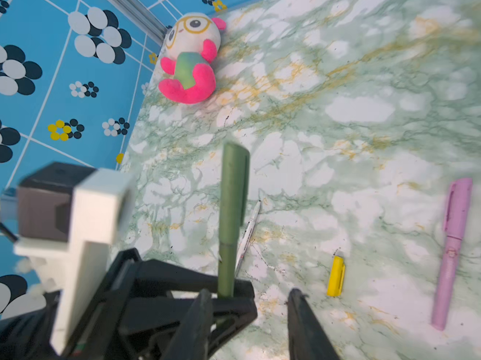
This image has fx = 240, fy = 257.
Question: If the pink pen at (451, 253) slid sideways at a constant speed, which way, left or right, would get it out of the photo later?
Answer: Left

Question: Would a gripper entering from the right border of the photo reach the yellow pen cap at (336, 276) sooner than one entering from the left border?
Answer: Yes

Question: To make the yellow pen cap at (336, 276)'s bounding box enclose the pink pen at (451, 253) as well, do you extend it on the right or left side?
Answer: Right

